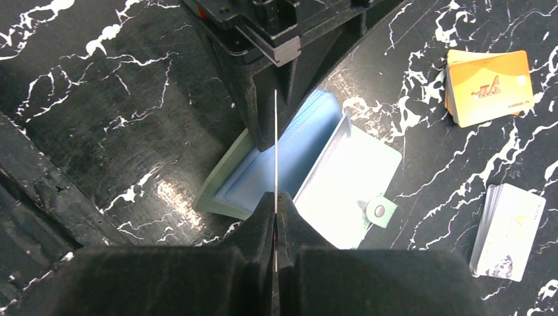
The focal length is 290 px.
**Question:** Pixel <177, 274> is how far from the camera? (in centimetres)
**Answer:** 3.2 centimetres

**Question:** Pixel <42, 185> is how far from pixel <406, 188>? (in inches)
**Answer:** 11.4 inches

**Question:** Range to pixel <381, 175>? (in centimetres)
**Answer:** 25.1 centimetres

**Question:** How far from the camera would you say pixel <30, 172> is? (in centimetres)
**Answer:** 20.0 centimetres

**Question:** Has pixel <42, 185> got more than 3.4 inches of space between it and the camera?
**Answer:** yes

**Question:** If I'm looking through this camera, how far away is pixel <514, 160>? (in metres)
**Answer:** 0.280 metres

